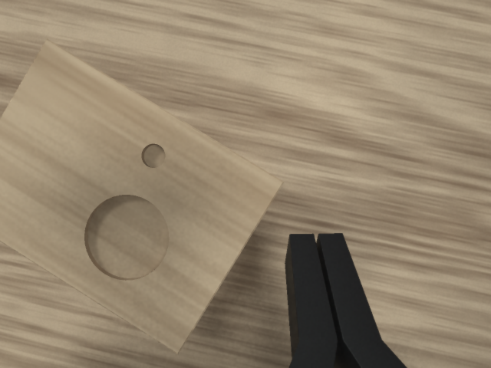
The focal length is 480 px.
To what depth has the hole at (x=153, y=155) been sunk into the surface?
~0.4 centimetres
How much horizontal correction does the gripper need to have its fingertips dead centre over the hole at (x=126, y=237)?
~5.8 centimetres
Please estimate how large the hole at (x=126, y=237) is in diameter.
~2.9 centimetres
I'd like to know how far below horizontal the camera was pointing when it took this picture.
~90 deg
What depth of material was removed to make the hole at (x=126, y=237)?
~0.4 centimetres
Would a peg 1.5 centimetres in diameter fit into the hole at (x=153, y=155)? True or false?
false
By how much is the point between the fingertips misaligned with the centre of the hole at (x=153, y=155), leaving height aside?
~5.6 centimetres
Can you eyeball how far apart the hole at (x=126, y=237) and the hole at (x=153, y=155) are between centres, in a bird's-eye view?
~2.9 centimetres
